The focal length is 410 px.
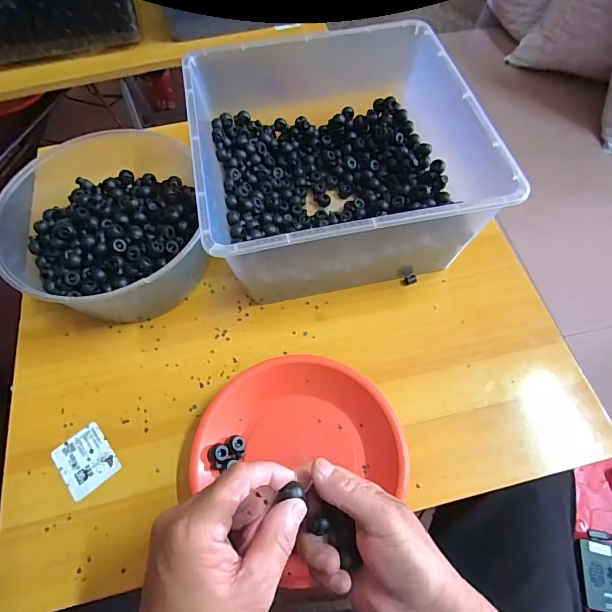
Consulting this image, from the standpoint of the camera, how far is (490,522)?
38.6cm

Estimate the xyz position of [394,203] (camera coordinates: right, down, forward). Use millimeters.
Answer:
(106, -123, 489)

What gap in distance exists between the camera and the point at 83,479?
400 mm

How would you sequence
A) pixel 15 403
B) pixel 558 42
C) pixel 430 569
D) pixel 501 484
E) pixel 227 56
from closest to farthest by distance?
pixel 430 569 → pixel 501 484 → pixel 15 403 → pixel 227 56 → pixel 558 42

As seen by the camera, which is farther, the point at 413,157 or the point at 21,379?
the point at 413,157

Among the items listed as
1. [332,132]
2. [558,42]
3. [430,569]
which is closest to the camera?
[430,569]

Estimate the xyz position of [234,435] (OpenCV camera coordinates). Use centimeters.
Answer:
(-7.0, 12.7, 40.3)

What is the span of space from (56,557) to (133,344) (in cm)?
20.8

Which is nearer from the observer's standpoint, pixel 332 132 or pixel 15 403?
pixel 15 403

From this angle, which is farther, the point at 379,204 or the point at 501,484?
the point at 379,204

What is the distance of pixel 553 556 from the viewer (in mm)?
388

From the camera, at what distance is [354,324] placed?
1.542 ft

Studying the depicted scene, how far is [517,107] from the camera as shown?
52.15 inches

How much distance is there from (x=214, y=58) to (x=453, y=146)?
295 mm

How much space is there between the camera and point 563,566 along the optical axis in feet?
1.285

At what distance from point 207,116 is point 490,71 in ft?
4.108

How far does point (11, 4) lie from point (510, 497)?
0.915 m

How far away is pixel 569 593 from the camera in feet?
1.264

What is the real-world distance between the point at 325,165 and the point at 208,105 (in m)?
0.166

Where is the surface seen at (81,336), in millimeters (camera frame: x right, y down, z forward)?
(-257, 35, 469)

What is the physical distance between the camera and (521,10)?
1.278m

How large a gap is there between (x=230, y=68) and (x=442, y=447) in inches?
19.27

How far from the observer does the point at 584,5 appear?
1.105 metres
